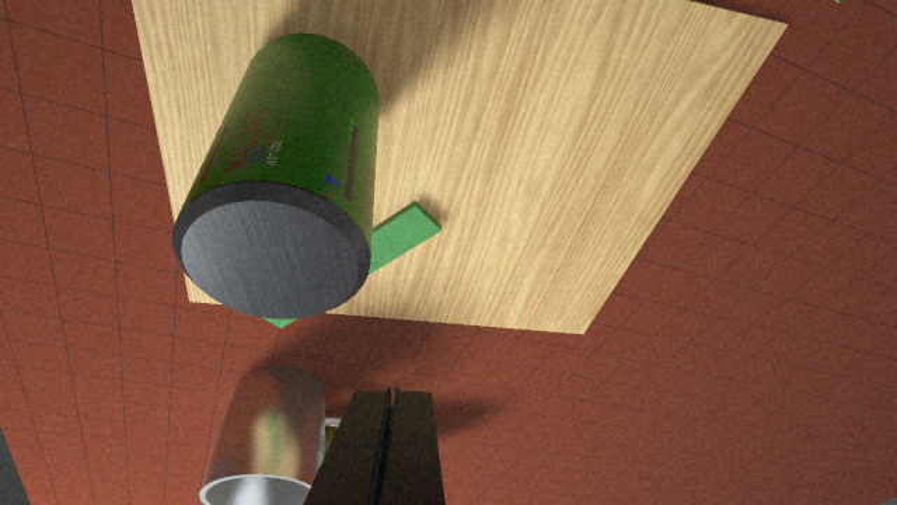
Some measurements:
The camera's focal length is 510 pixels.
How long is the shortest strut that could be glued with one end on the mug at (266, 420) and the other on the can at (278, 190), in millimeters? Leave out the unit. 214
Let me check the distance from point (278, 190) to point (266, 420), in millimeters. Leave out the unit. 288
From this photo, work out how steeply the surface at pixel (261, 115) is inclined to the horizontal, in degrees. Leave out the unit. 90
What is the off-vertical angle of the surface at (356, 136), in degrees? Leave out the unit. 0
